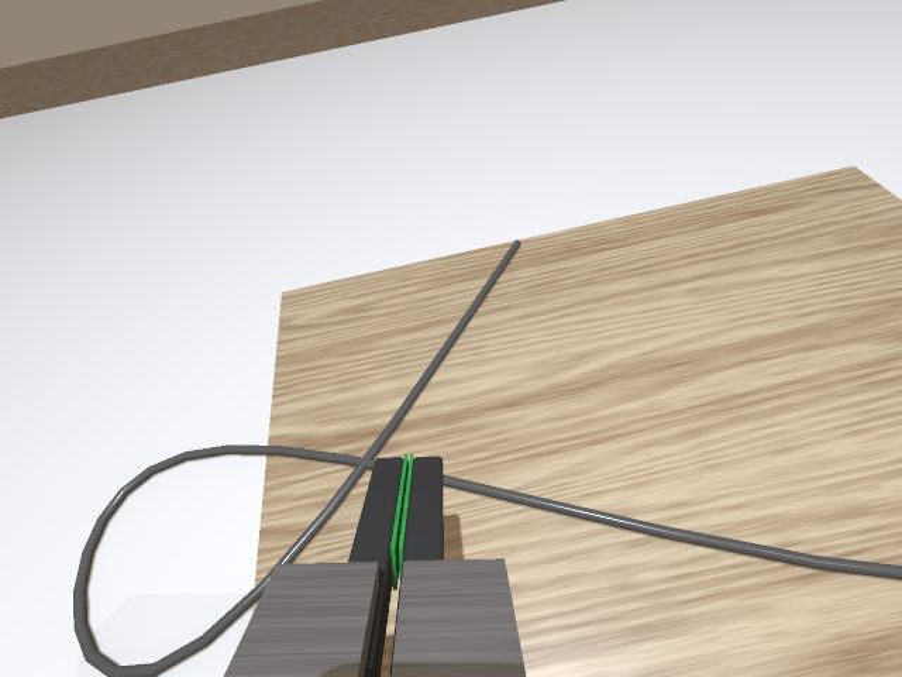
### How deep is point (86,641) relative to the fingertips, in the gripper's pointing direction?
Approximately 13 millimetres.

### pointing at point (516,62): required horizontal and vertical move
Right 74 millimetres, up 197 millimetres.

### TCP to point (594,371), side/vertical/depth components?
Right 74 millimetres, up 5 millimetres, forward 75 millimetres.

